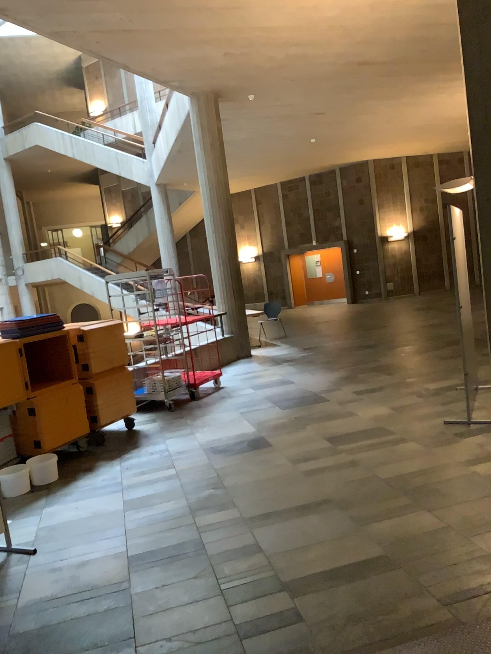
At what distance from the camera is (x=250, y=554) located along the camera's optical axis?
122 inches

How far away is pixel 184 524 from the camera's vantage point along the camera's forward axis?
358cm

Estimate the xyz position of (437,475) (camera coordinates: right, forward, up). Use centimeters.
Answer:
(133, 380, -104)

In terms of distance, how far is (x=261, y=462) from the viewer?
4484 millimetres

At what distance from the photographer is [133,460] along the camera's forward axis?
494 cm

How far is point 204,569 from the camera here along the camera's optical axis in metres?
3.01

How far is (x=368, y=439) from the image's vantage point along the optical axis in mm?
4684

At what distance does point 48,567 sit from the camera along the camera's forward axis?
3254 mm

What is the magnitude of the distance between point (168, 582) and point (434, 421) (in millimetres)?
2893

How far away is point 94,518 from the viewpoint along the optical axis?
385 cm

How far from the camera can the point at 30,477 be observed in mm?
4488

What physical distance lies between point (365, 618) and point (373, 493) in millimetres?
1277

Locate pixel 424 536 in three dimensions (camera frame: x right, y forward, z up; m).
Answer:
(0.99, 3.03, -1.17)

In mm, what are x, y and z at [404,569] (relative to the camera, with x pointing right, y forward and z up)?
(793, 2752, -1233)

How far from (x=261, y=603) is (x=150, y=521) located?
125cm
